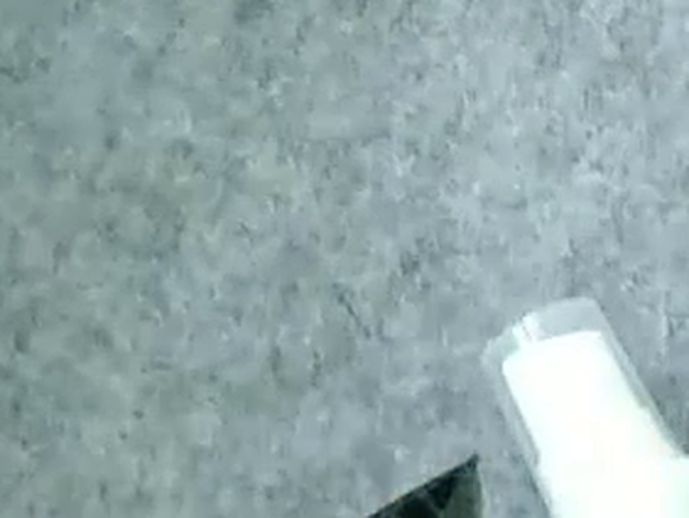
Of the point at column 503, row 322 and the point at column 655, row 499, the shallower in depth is the point at column 655, row 499.
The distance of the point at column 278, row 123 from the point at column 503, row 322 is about 50 millimetres.
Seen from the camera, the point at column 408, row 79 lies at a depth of 170 millimetres.
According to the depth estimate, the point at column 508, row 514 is 146 millimetres from the camera.
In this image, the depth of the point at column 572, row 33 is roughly 161 millimetres.
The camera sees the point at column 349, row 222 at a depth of 168 millimetres.
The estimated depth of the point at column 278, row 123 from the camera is 177 millimetres.
